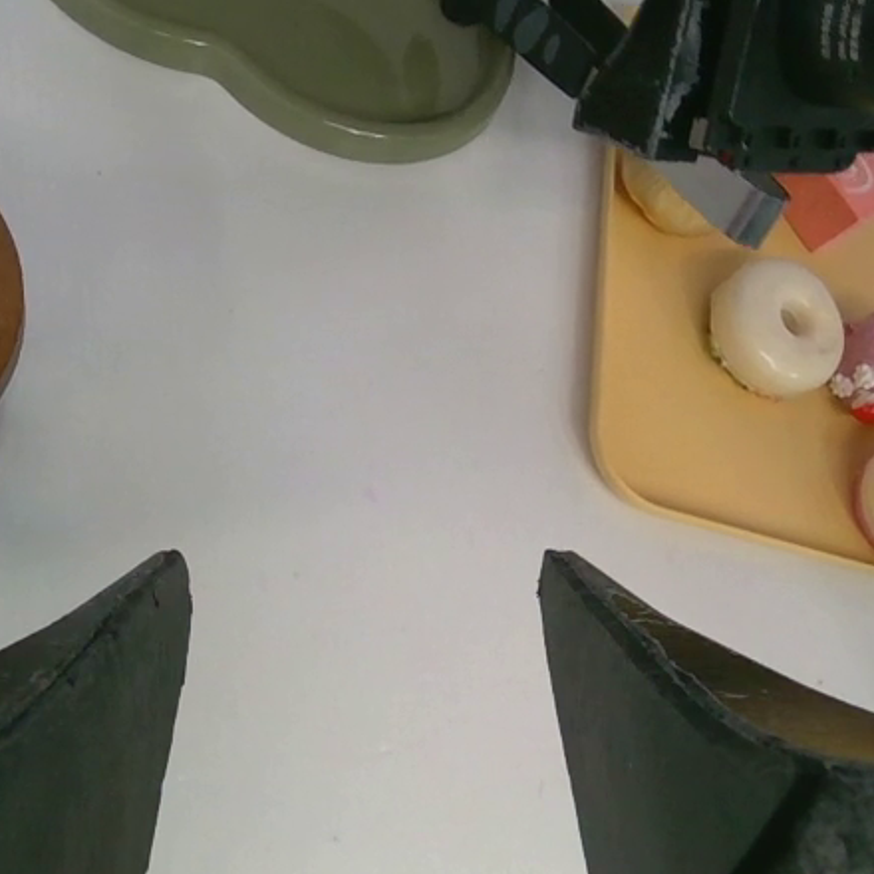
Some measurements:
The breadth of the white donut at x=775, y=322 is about 0.067 m.
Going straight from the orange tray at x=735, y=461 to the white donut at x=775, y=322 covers 0.069 m.
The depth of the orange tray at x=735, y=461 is 0.409 m.
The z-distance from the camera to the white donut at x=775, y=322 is 0.406 m.
